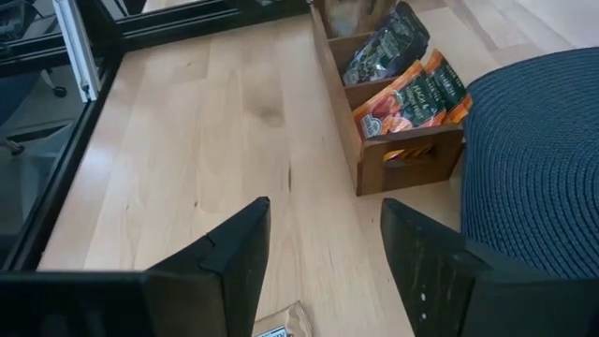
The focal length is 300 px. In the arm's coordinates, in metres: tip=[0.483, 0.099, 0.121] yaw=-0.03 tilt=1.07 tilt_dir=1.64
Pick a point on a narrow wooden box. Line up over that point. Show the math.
Narrow wooden box: pixel (379, 176)
Where the gripper would land: (348, 315)
Gap right in the picture ≈ 0.034 m
Gap up in the picture ≈ 0.092 m
Picture right, in the arm's axes = (cos(yaw), sin(yaw)) = (cos(-0.03), sin(-0.03)) = (1.000, -0.030)
Picture up, in the arm's axes = (-sin(yaw), cos(yaw)) = (0.030, 1.000)
Move = gap right × picture right + gap up × picture up = 0.034 × (1.000, -0.030) + 0.092 × (0.030, 1.000) = (0.037, 0.091) m
New position = tip + move = (0.483, 0.099) + (0.037, 0.091) = (0.520, 0.190) m
Length of the move = √(0.037² + 0.091²) = 0.098 m
Already lined up (within 0.02 m)? 0.098 ≥ 0.02, so no
